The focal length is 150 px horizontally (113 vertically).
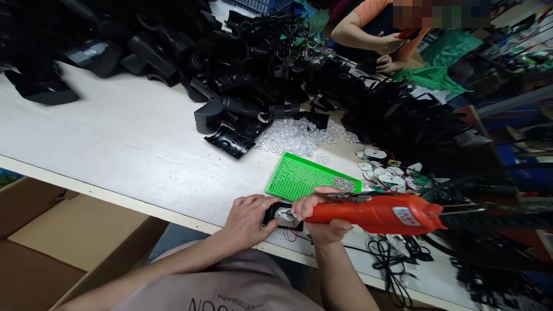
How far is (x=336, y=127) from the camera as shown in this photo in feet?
1.894

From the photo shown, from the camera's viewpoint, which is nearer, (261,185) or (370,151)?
(261,185)

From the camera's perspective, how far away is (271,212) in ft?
1.062

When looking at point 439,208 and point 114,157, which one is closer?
point 439,208

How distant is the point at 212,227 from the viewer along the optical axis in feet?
0.952

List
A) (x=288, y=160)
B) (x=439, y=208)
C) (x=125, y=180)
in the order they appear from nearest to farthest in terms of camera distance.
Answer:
(x=439, y=208), (x=125, y=180), (x=288, y=160)

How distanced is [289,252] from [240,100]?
485mm

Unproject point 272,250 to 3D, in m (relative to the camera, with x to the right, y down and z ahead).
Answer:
(-0.009, 0.264, 0.315)

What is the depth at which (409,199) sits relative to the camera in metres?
0.141

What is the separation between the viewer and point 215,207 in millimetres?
313

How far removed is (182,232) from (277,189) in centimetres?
29.6

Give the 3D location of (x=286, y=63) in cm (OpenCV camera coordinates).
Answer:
(3.8, -50.3, 60.8)

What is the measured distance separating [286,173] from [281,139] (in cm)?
13.1

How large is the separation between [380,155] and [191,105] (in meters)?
0.622

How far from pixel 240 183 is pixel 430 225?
306 millimetres

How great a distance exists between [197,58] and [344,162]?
1.892ft

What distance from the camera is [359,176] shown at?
50.1cm

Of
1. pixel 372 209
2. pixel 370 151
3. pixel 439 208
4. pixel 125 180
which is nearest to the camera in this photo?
pixel 439 208

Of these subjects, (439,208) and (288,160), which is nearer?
(439,208)

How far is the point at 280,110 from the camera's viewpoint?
0.438m

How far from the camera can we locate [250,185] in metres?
0.364

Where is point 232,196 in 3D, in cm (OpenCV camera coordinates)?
(-10.3, 12.6, 33.5)

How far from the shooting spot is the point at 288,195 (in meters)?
0.378
